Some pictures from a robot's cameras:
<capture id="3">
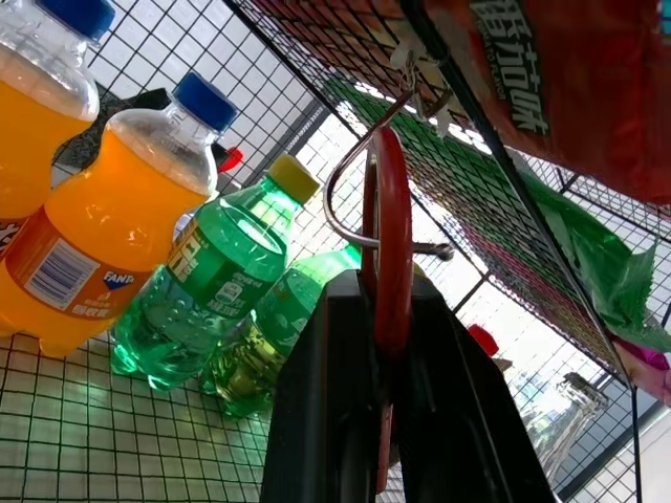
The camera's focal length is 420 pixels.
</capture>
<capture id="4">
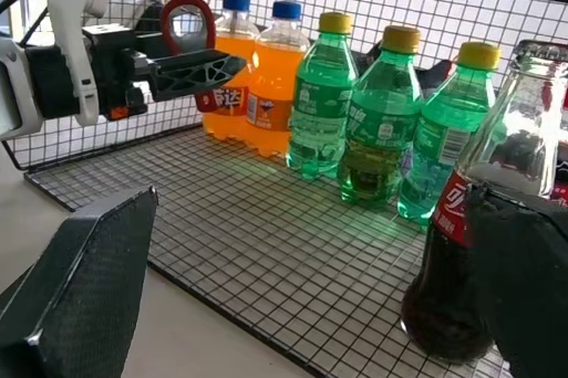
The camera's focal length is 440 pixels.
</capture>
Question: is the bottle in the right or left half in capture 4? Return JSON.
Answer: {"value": "right"}

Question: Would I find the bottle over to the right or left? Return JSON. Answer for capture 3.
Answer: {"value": "left"}

